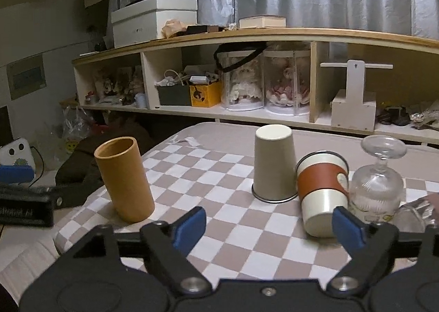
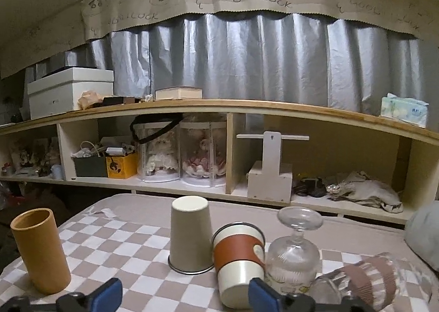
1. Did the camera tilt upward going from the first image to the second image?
yes
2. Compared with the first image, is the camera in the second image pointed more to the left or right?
right
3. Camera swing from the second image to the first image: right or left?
left
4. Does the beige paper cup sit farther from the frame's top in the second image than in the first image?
yes
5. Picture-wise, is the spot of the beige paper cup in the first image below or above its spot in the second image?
above
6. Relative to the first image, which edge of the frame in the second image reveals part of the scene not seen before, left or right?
right
